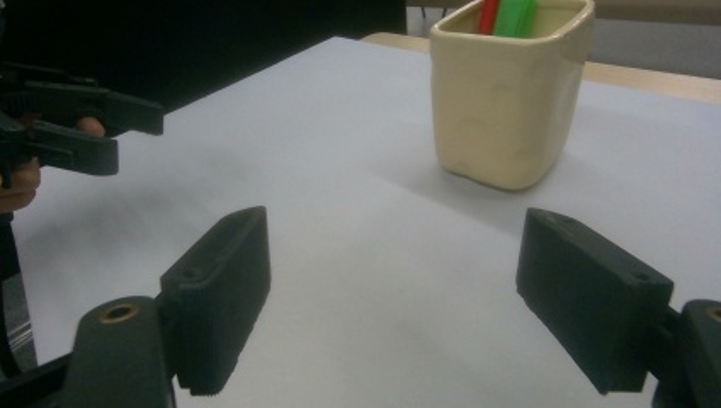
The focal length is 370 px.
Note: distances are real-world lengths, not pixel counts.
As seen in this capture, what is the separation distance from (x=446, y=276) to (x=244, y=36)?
1.011 m

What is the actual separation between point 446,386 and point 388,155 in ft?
0.679

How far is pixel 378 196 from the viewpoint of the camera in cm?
29.5

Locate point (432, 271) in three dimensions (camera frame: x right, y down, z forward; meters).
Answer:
(0.046, 0.042, 0.233)

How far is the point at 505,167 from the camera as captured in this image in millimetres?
253

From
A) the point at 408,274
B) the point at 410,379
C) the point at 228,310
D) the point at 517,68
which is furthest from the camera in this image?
the point at 408,274

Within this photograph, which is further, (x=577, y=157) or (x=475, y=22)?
(x=577, y=157)

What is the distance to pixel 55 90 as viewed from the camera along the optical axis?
25.7cm

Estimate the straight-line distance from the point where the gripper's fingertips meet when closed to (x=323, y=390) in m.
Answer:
0.119

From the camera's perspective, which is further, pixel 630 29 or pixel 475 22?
pixel 630 29

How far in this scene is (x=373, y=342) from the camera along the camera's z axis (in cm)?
20.3

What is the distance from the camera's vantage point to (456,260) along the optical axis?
0.771ft

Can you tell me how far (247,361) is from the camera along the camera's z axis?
0.206 meters

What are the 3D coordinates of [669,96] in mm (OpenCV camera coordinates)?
(285, -100, 339)

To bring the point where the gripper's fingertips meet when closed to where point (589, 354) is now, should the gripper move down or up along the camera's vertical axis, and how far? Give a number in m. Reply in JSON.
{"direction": "down", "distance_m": 0.024}

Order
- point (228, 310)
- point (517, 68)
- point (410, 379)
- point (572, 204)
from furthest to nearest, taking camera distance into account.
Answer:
point (572, 204), point (517, 68), point (410, 379), point (228, 310)

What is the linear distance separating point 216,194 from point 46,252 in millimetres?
144

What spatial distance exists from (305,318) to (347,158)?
0.544 ft

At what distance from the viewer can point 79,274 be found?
0.920 feet

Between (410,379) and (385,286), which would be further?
(385,286)

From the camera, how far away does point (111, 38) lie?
0.786 m

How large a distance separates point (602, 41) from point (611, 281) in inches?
98.78

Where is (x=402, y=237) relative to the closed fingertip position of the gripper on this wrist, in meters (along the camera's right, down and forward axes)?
(0.021, 0.017, 0.146)

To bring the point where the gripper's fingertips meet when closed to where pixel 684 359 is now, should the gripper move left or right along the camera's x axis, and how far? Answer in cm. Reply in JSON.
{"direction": "right", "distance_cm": 4.2}

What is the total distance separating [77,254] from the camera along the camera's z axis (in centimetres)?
29.9

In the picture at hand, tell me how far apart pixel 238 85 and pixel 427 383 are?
47.6 centimetres

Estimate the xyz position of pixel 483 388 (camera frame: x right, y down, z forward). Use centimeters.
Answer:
(5.9, 8.8, 17.6)
